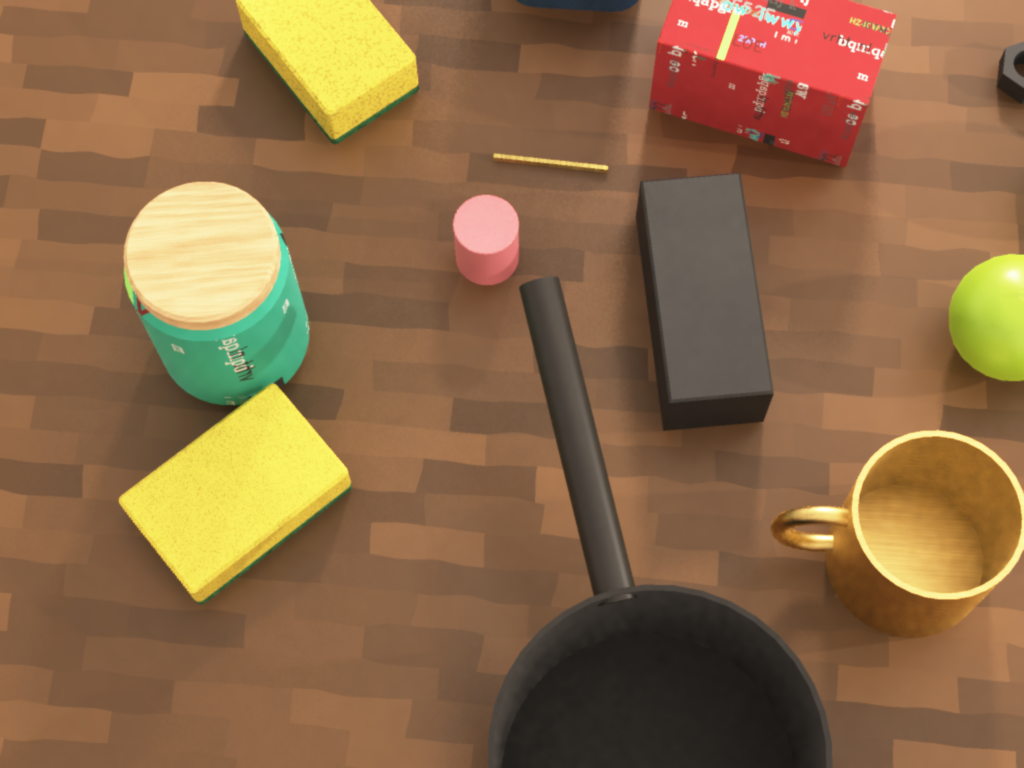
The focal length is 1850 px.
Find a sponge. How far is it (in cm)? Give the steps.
Pixel: (236, 493)
Endpoints: (158, 553), (314, 432)
Apparent span = sqrt((314 - 158)^2 + (553 - 432)^2) = 197 px
Physical span: about 10.8 cm
Depth = focal length * physical span / apparent span = 1850 * 10.8 / 197 = 101.4 cm
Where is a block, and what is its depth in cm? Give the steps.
Pixel: (703, 302)
Endpoints: (688, 177), (720, 425)
Apparent span = sqrt((720 - 688)^2 + (425 - 177)^2) = 250 px
Physical span: about 14.4 cm
Depth = focal length * physical span / apparent span = 1850 * 14.4 / 250 = 106.6 cm
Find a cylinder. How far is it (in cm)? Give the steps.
Pixel: (486, 239)
Endpoints: (486, 195), (486, 284)
Apparent span = 284 - 195 = 89 px
Physical span: about 5.5 cm
Depth = focal length * physical span / apparent span = 1850 * 5.5 / 89 = 114.3 cm
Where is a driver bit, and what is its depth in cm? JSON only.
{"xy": [550, 163], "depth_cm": 112.4}
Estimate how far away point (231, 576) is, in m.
1.029
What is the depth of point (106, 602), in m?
1.036
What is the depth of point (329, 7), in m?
1.121
